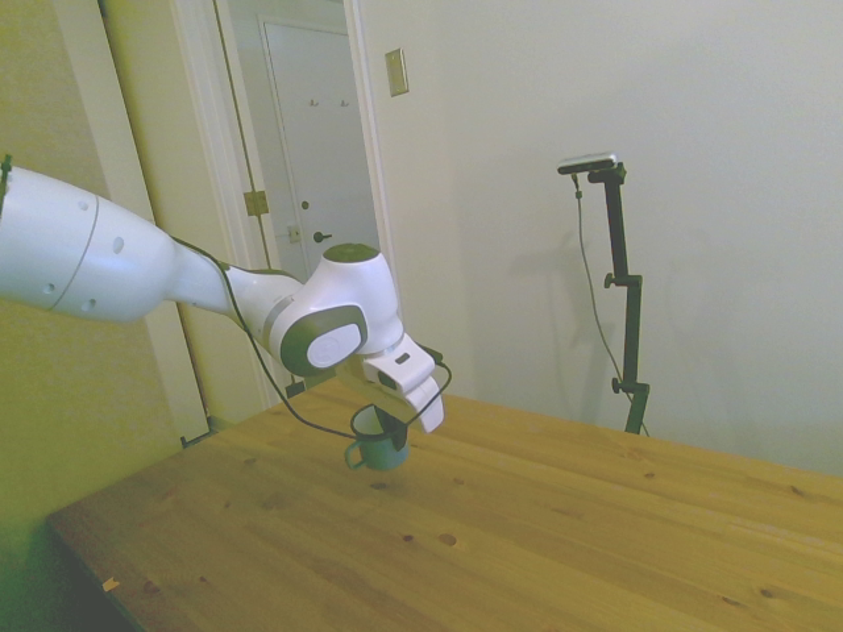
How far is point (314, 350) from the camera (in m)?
0.59
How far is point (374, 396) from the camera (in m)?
0.76
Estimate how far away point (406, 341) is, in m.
0.70
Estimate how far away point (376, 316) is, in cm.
64.5
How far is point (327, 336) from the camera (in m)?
0.60
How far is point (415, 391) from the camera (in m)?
0.67
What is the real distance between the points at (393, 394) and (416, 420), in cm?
5.0
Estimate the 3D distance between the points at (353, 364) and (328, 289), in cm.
12.9
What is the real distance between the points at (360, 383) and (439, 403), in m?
0.14
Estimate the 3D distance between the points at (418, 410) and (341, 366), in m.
0.17
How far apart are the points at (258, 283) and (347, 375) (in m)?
0.21
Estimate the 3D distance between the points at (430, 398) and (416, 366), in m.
0.05
